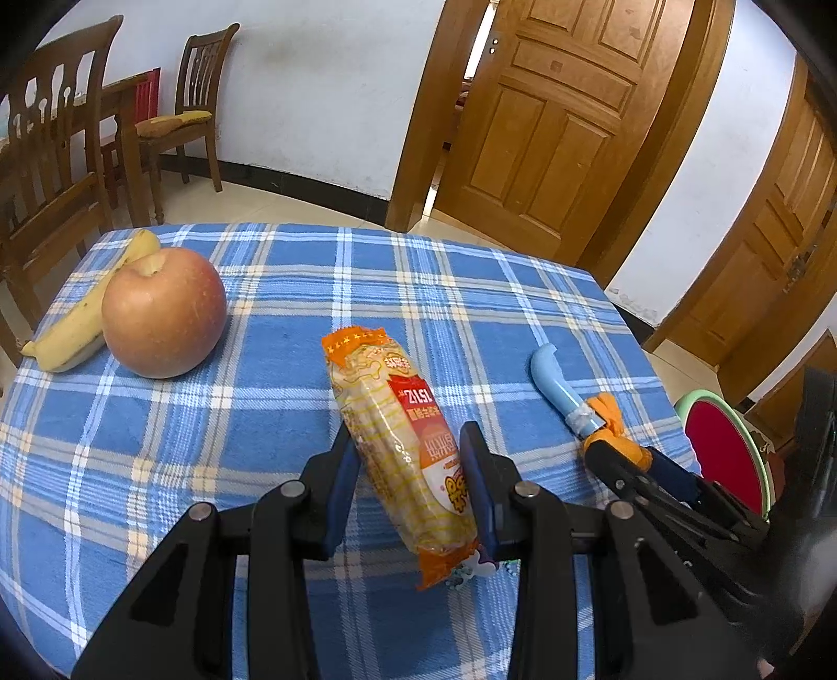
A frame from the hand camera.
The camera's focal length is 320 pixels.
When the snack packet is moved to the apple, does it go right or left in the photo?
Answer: Left
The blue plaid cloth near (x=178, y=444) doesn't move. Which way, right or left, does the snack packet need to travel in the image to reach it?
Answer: Left
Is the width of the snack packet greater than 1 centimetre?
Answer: Yes
